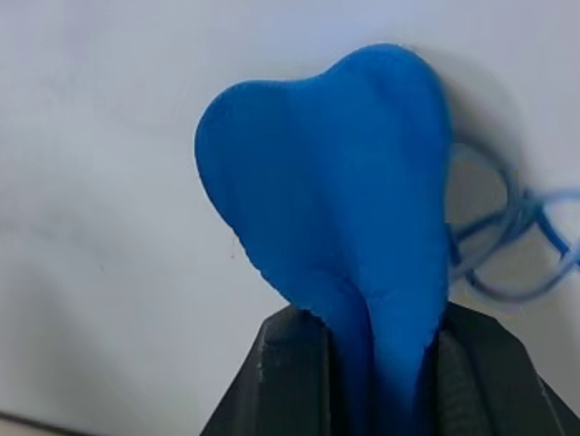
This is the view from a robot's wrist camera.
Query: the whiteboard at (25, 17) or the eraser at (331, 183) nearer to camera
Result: eraser
